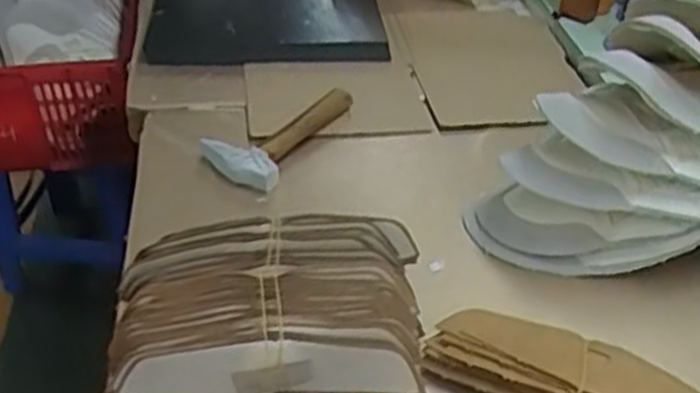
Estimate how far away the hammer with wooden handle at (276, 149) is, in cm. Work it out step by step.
Endpoints: (202, 156), (352, 100)
Physical size ~ 17.2 cm
Apparent size = sqrt((352 - 202)**2 + (156 - 100)**2) = 160 px
Focal length ~ 800 px
Depth = focal length * physical size / apparent size = 800 * 17.2 / 160 = 86.0 cm
